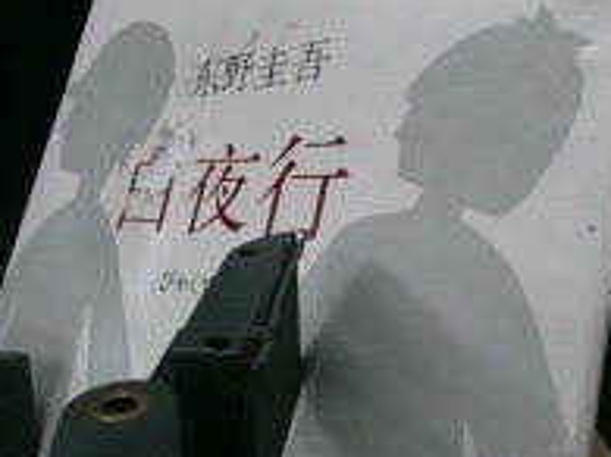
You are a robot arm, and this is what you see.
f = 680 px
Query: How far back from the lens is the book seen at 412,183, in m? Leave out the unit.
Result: 0.102
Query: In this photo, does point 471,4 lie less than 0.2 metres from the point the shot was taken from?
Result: Yes.
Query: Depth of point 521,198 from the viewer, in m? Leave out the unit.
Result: 0.090
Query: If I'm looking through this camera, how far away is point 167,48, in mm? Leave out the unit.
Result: 177
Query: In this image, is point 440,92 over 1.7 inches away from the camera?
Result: Yes.
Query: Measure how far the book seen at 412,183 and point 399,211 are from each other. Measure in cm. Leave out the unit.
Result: 0.5
